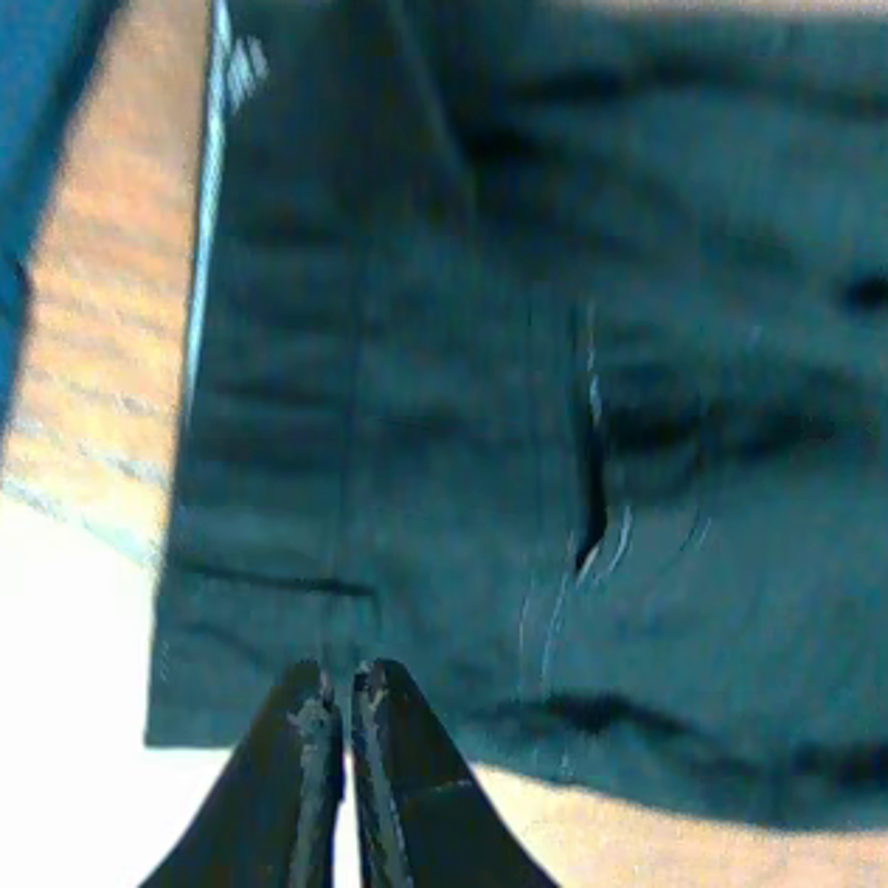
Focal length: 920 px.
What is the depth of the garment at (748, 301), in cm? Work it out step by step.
True size ≈ 23.5 cm
Endpoints: (680, 809), (787, 15)
Size in the image = √((787 − 680)² + (809 − 15)²) = 801 px
Depth = focal length × true size ÷ size in the image = 920 × 23.5 ÷ 801 = 27.0 cm
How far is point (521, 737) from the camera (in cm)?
24.9
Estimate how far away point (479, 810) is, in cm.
6.4
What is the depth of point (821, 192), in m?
0.27
